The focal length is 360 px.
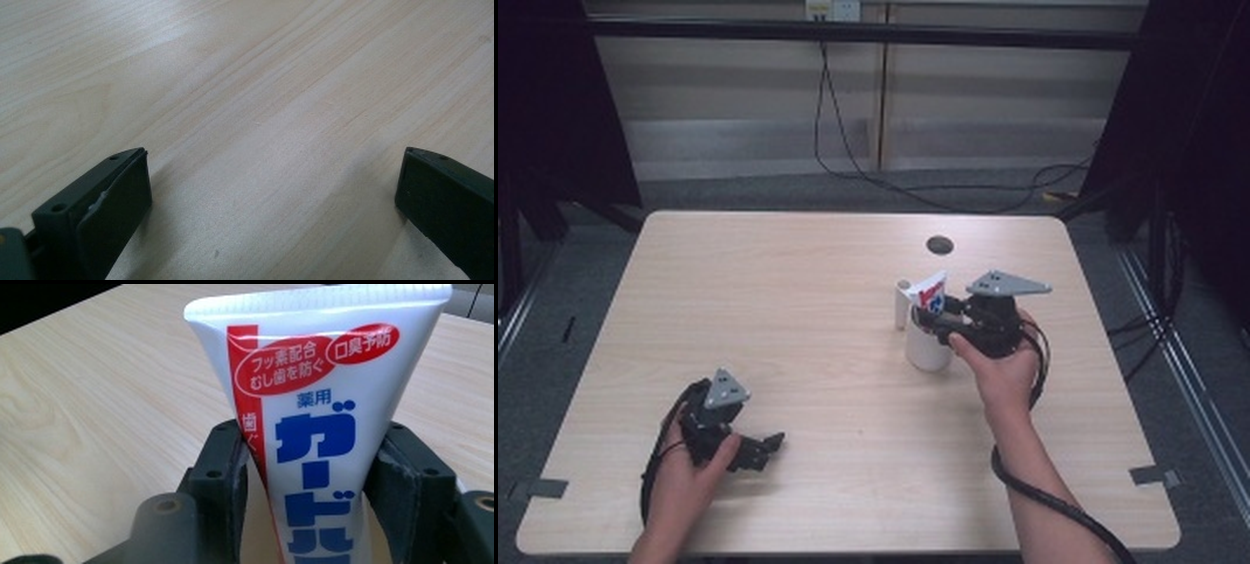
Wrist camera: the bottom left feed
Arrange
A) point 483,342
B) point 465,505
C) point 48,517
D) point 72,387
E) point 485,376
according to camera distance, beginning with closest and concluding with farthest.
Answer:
point 465,505 → point 48,517 → point 485,376 → point 483,342 → point 72,387

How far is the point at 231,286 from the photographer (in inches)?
19.44

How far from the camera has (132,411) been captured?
0.317 meters

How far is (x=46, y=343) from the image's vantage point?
44.7 cm

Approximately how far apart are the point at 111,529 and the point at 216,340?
191 mm

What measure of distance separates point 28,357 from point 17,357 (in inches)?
0.62

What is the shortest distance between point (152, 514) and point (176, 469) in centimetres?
19.4

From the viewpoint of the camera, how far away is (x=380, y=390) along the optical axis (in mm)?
74

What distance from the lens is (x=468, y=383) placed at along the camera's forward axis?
0.273m

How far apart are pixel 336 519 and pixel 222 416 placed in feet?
0.688

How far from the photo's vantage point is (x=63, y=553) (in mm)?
223

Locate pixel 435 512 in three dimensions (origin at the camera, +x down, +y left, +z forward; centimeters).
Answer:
(1.8, -3.9, 7.0)

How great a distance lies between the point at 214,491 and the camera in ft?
0.239

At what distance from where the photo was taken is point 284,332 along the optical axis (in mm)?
72

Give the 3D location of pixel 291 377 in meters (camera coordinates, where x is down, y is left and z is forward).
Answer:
(-0.010, -0.009, 0.075)

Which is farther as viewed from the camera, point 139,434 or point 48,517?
point 139,434

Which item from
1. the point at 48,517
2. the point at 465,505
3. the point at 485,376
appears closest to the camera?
the point at 465,505

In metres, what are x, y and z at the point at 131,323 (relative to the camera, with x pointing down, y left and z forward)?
(-0.125, 0.143, 0.453)

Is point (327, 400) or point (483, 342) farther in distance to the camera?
point (483, 342)

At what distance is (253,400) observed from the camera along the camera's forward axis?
8.0cm

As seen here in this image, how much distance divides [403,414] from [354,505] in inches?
7.73

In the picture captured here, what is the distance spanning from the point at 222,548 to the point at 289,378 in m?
0.039

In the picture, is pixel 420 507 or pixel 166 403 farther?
pixel 166 403
